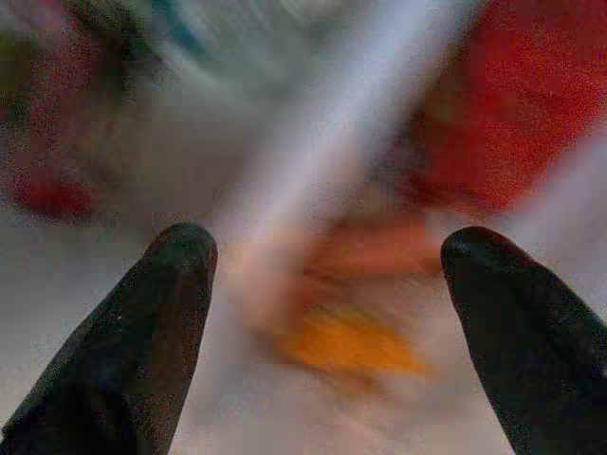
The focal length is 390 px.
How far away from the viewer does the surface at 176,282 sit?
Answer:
Approximately 6.9 cm.
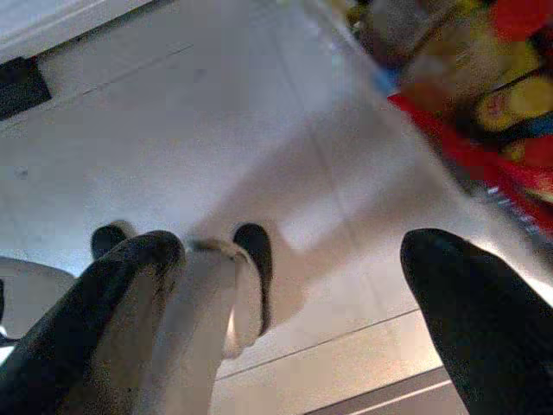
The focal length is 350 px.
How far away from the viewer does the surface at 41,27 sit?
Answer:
Approximately 59.8 cm.
